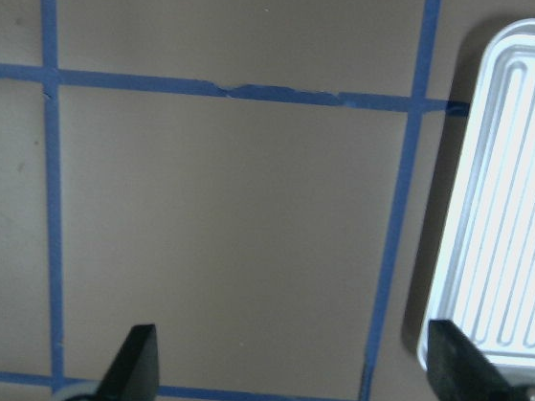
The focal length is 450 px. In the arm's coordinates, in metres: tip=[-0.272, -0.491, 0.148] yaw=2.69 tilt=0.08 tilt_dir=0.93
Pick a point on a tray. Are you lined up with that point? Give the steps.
Tray: pixel (504, 229)
Spot straight below the gripper: (277, 212)
Gap right in the picture ≈ 0.159 m
Gap up in the picture ≈ -0.015 m
Picture right, in the arm's axes = (cos(yaw), sin(yaw)) = (cos(2.69), sin(2.69)) = (-0.900, 0.436)
Picture up, in the arm's axes = (-sin(yaw), cos(yaw)) = (-0.436, -0.900)
Move = gap right × picture right + gap up × picture up = 0.159 × (-0.900, 0.436) + (-0.015) × (-0.436, -0.900) = (-0.137, 0.083) m
New position = tip + move = (-0.272, -0.491) + (-0.137, 0.083) = (-0.409, -0.408) m
Length of the move = √((-0.137)² + 0.083²) = 0.160 m
Lined up (within 0.02 m)? 0.160 ≥ 0.02, so no
